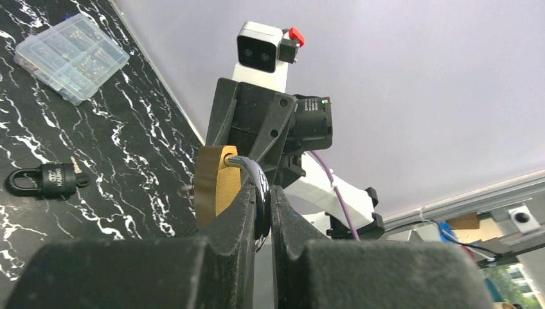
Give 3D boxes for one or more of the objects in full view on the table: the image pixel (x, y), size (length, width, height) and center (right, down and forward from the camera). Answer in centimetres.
- black padlock: [51, 179], [10.4, 5.9, 2.9], [-37.6, 4.5, 47.1] cm

